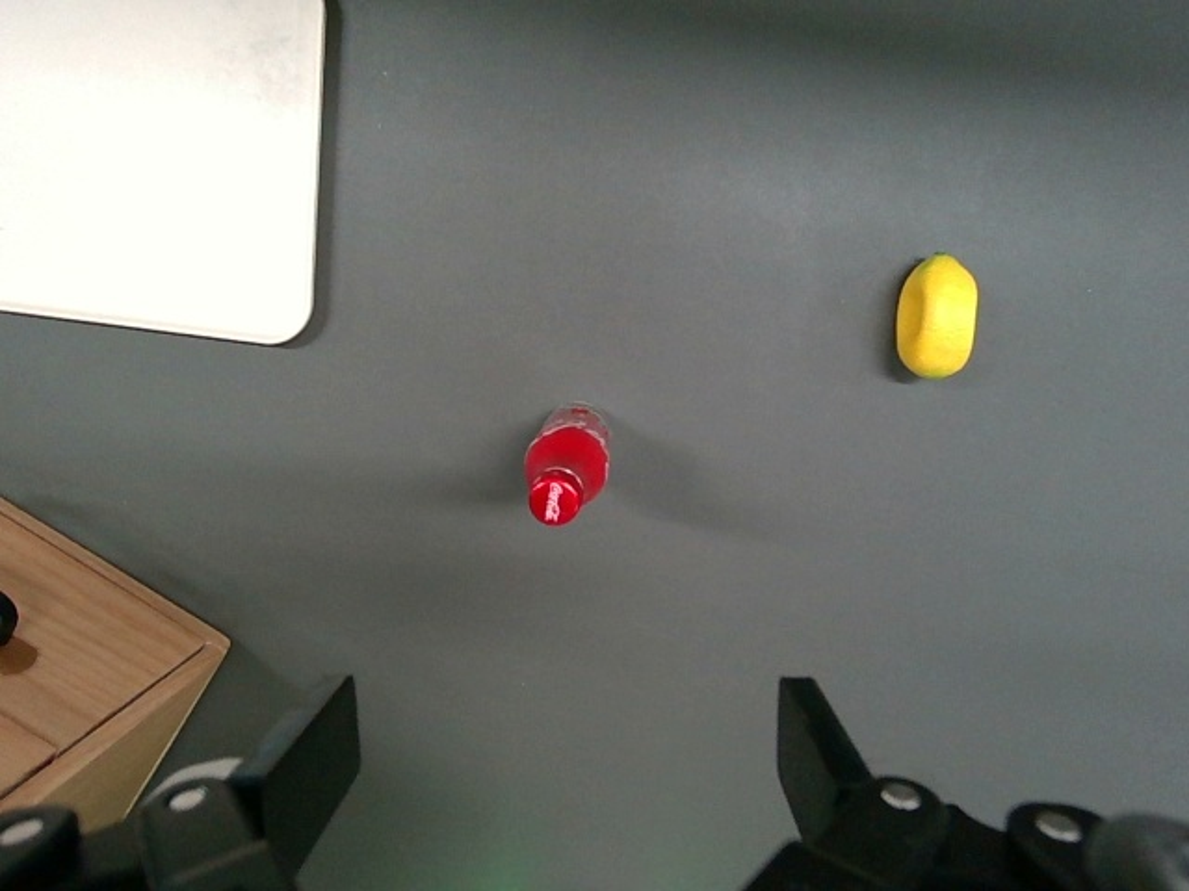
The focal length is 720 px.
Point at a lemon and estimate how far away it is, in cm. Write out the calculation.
Pixel: (939, 316)
Opposite edges: (937, 255), (937, 377)
Apparent span = 377 - 255 = 122 px
Physical span ~ 8.7 cm
Distance = focal length * physical span / apparent span = 720 * 8.7 / 122 = 51.3 cm
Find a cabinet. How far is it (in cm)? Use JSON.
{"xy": [84, 678], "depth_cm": 48.5}
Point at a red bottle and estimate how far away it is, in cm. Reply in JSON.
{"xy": [561, 466], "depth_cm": 40.3}
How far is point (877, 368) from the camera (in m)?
0.543
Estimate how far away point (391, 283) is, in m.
0.539
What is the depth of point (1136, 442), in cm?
54.9
